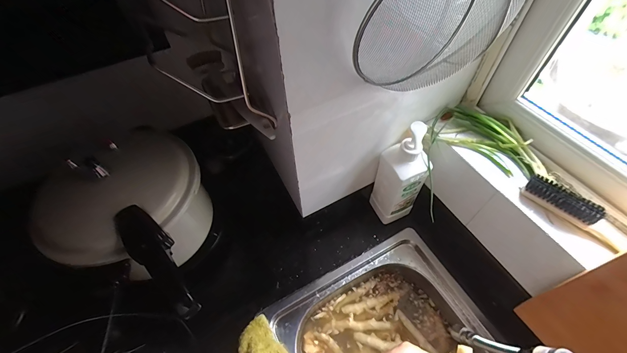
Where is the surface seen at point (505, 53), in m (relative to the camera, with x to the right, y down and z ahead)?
(0.327, -0.209, 0.483)

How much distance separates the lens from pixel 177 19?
2.005 feet

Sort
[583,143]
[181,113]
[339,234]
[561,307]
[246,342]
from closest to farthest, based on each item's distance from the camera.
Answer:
1. [561,307]
2. [583,143]
3. [246,342]
4. [339,234]
5. [181,113]

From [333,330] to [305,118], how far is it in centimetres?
49.7

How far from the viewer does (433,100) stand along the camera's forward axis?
54.7cm

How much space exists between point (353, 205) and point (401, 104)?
286 millimetres

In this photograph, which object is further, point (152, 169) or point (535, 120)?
point (152, 169)

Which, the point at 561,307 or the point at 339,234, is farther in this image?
the point at 339,234

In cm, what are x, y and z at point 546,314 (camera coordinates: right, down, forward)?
(36.0, 21.3, 43.9)

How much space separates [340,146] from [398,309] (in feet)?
1.389

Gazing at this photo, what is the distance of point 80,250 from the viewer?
0.439 metres

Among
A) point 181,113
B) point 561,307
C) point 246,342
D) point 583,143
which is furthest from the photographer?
point 181,113

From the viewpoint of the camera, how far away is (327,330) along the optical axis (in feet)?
2.121

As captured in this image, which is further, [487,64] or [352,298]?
[352,298]

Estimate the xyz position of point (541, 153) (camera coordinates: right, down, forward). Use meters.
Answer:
(0.410, -0.041, 0.510)

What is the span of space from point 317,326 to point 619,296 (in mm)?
517

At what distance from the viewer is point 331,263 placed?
0.654 meters

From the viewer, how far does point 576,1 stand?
1.267 ft

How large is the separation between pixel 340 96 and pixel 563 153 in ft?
1.326

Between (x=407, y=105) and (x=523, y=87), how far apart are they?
7.67 inches

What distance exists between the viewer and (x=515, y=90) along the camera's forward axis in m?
0.501

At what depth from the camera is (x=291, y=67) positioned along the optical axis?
326 mm

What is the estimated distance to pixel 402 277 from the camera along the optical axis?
2.293ft
